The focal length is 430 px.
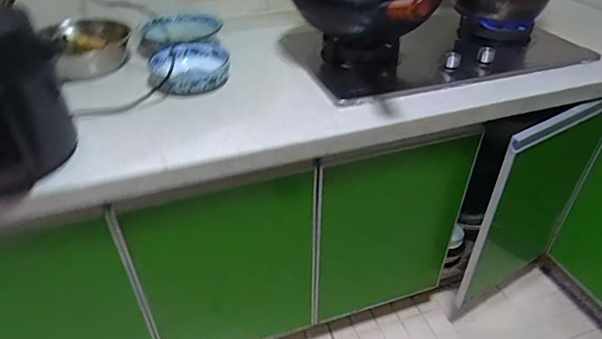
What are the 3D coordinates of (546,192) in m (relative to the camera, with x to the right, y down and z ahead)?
(0.856, 0.079, 1.507)

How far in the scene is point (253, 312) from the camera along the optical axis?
1.326 m

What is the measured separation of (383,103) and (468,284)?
87.4 cm

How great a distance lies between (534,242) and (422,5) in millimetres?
1272

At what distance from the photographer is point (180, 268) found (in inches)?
49.55

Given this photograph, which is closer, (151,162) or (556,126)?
(151,162)

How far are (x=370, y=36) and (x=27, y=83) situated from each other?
66.8cm

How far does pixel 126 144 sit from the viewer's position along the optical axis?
0.784 m

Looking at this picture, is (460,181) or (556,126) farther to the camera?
(460,181)

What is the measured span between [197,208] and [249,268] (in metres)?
0.246

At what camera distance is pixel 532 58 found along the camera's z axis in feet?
3.676

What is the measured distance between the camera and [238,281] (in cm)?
130.7

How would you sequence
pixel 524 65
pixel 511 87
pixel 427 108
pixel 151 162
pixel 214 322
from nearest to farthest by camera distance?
pixel 151 162
pixel 427 108
pixel 511 87
pixel 524 65
pixel 214 322

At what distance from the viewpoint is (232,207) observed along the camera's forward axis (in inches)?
49.94

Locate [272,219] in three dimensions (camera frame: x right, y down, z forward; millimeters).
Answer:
(-85, 150, 1293)

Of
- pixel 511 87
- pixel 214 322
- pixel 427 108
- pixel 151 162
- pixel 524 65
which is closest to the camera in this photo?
pixel 151 162

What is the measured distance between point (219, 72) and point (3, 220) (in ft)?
1.606

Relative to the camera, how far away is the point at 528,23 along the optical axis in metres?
1.171

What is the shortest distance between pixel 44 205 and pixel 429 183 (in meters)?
0.882

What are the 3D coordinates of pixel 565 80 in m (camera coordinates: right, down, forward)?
(0.633, -0.213, 1.036)

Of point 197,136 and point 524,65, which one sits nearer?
point 197,136

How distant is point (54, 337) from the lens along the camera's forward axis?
1.072 meters

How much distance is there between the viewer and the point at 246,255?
1302mm
